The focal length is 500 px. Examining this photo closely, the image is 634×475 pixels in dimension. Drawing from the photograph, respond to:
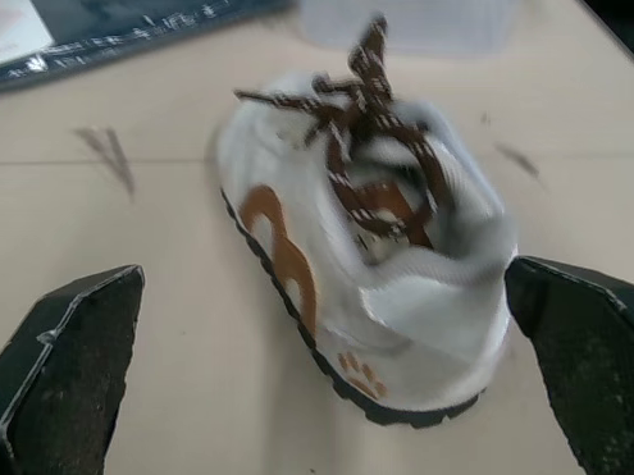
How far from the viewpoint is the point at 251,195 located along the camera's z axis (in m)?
0.174

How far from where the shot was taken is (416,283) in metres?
0.123

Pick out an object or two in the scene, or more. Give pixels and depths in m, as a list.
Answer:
- white shoe [415, 301]: 0.123 m

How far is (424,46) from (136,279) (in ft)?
0.814

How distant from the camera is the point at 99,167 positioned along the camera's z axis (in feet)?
0.740

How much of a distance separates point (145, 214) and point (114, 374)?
131mm

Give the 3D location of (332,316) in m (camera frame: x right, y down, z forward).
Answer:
(0.004, 0.022, 0.137)

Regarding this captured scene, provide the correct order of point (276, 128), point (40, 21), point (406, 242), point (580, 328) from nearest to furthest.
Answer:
1. point (580, 328)
2. point (406, 242)
3. point (276, 128)
4. point (40, 21)

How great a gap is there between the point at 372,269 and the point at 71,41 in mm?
251

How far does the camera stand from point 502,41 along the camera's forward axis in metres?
0.301

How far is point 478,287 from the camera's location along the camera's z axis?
12.1 centimetres

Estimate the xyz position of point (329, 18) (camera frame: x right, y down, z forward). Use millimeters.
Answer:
(7, -122, 278)

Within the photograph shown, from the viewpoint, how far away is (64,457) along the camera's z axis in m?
0.065

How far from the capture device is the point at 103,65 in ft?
0.960

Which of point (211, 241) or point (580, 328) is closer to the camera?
point (580, 328)

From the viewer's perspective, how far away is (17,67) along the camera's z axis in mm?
267

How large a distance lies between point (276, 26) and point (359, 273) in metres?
0.244

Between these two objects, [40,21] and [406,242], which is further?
[40,21]
